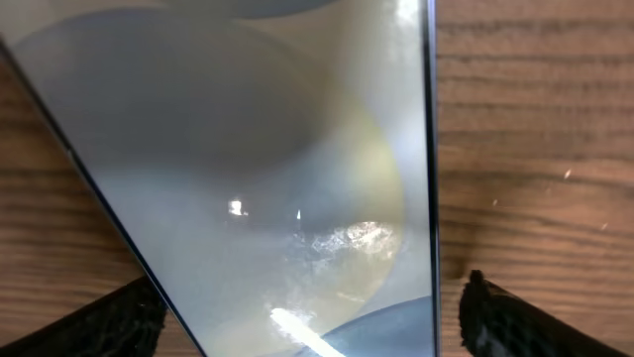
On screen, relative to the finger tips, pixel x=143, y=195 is higher.
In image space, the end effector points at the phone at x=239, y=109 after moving up.
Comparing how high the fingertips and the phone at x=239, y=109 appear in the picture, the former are lower.
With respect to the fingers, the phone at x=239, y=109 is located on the left.
